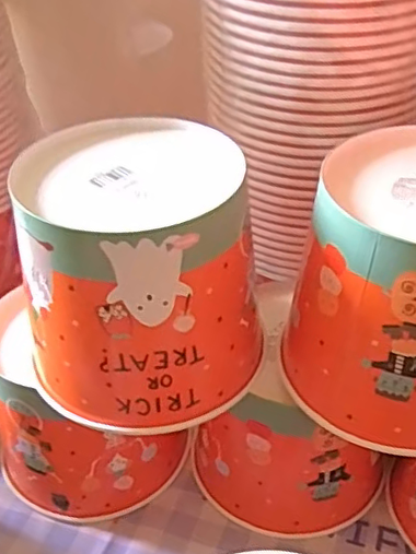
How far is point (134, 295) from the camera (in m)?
0.336
